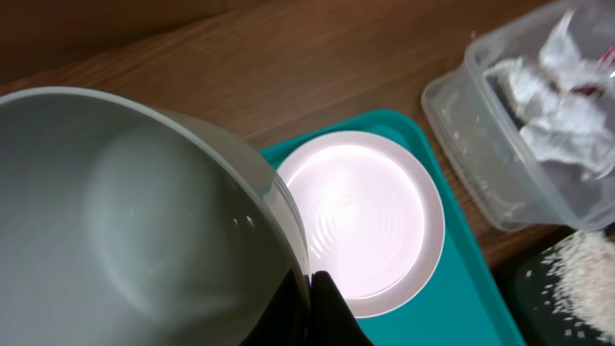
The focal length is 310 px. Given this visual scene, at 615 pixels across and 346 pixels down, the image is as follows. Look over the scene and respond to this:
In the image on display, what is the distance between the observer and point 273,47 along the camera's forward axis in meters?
0.371

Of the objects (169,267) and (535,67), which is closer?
(169,267)

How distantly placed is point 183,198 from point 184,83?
0.275m

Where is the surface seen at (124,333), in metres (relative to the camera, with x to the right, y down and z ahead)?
(-0.071, 0.061, 0.119)

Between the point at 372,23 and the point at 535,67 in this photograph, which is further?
the point at 372,23

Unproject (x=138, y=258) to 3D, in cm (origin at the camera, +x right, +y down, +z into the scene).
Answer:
(-6.8, 3.4, 12.5)

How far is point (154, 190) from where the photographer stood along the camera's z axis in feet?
0.394

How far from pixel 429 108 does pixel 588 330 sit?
0.939ft

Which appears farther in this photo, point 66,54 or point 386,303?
point 66,54

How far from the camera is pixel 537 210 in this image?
311mm

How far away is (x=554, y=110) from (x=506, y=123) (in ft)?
0.404

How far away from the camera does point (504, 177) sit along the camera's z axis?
0.344 m

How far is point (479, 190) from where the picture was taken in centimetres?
34.0

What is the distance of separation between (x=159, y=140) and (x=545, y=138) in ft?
1.290

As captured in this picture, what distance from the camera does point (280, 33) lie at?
0.375 metres

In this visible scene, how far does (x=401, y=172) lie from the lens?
0.337 metres

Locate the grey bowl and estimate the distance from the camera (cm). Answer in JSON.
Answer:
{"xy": [135, 211], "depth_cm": 12.1}

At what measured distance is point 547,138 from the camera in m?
0.342
